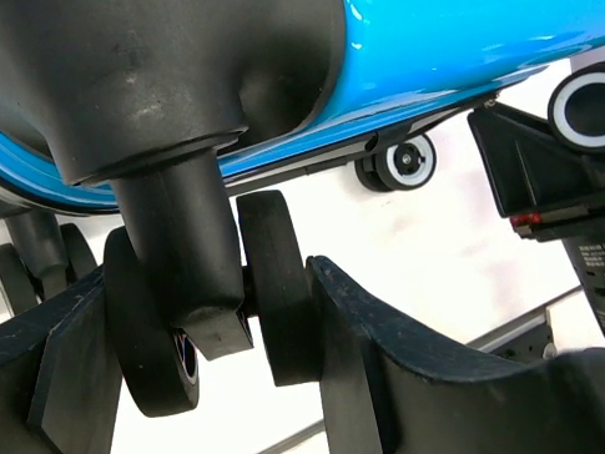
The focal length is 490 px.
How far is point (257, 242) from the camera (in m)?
0.118
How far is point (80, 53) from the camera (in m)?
0.082
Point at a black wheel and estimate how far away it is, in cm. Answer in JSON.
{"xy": [156, 356], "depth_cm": 10.8}
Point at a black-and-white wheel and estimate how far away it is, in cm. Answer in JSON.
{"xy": [580, 122], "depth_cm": 30.5}
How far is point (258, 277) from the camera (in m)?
0.115
